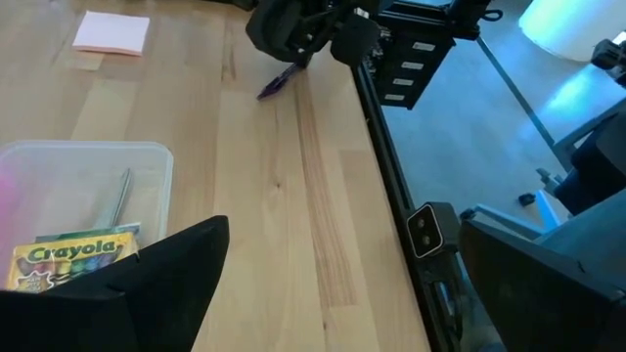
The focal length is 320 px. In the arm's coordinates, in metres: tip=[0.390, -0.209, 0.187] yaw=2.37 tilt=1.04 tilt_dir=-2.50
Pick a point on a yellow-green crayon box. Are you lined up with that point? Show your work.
Yellow-green crayon box: at (73, 256)
Going straight down, the gripper lands at: (273, 345)
Gap right in the image ~ -0.149 m
Gap up in the image ~ 0.042 m
Image right, in the arm's axes = (cos(yaw), sin(yaw)) = (cos(2.37), sin(2.37)) = (-0.717, 0.697)
Image up, in the arm's axes = (-sin(yaw), cos(yaw)) = (-0.697, -0.717)
Move = gap right * image right + gap up * image up = -0.149 * (-0.717, 0.697) + 0.042 * (-0.697, -0.717) = (0.078, -0.134) m
Target = tip + move = (0.390, -0.209) + (0.078, -0.134) = (0.468, -0.343) m
Length of the move = sqrt(0.078**2 + (-0.134)**2) = 0.155 m
Lined up (within 0.02 m)? 0.155 >= 0.02, so no
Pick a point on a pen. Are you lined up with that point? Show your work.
Pen: at (279, 80)
Going straight down, the gripper lands at: (273, 345)
Gap right in the image ~ -0.020 m
Gap up in the image ~ 0.315 m
Image right, in the arm's axes = (cos(yaw), sin(yaw)) = (cos(2.37), sin(2.37)) = (-0.717, 0.697)
Image up, in the arm's axes = (-sin(yaw), cos(yaw)) = (-0.697, -0.717)
Move = gap right * image right + gap up * image up = -0.020 * (-0.717, 0.697) + 0.315 * (-0.697, -0.717) = (-0.205, -0.240) m
Target = tip + move = (0.390, -0.209) + (-0.205, -0.240) = (0.185, -0.449) m
Length of the move = sqrt((-0.205)**2 + (-0.240)**2) = 0.316 m
Lined up (within 0.02 m)? 0.316 >= 0.02, so no
